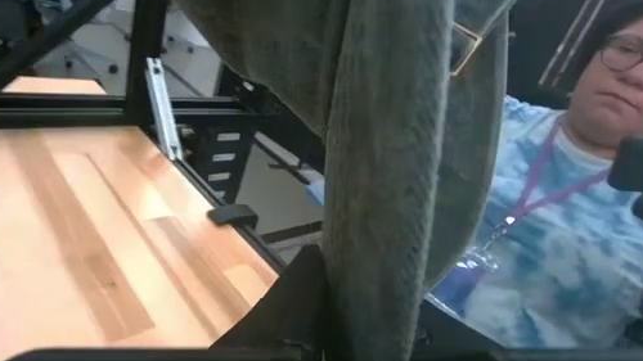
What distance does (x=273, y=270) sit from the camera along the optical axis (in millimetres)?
438

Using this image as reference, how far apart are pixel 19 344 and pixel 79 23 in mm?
401

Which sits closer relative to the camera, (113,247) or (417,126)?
(417,126)

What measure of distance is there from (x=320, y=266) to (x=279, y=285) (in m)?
0.014

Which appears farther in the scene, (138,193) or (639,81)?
(639,81)

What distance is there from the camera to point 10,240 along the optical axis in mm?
354

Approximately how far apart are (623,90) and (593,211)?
16.6 cm

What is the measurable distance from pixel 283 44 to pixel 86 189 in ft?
1.447

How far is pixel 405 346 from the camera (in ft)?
0.198

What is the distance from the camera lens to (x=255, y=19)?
104mm

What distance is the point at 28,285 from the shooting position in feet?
1.047

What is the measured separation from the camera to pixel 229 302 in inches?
14.92

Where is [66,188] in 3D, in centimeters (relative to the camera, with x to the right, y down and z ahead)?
(-28.5, 0.8, 44.4)

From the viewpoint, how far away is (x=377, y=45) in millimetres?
67

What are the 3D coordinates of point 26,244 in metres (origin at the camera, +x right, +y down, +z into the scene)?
(-0.267, 0.058, 0.355)

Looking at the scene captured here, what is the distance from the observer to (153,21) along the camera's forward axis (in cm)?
56.5

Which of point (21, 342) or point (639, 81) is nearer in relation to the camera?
point (21, 342)
